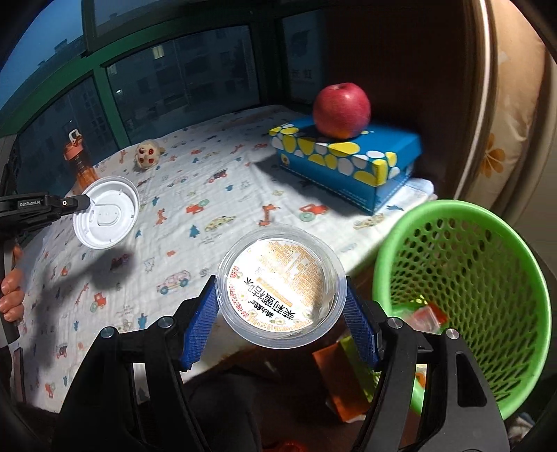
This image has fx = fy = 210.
Going straight from the red apple seen at (341, 109) to the blue spotted box seen at (345, 158) covers 6.6 centimeters.
Between the blue spotted box seen at (345, 158) and pixel (252, 333), the more distant from the lens is the blue spotted box seen at (345, 158).
The red apple seen at (341, 109) is at a depth of 24.3 centimeters.
From the look of it, pixel (423, 73) is 20.9 centimeters from the camera.
Of pixel (326, 159) and pixel (201, 212), the more remote from the camera is pixel (201, 212).
In this photo, of pixel (139, 226) and pixel (301, 98), the one closer to the camera is pixel (139, 226).
The depth at pixel (326, 90) is 25.3 centimeters.
In the real scene, pixel (252, 333) and pixel (423, 73) are separated by 38.6 centimeters, point to point.
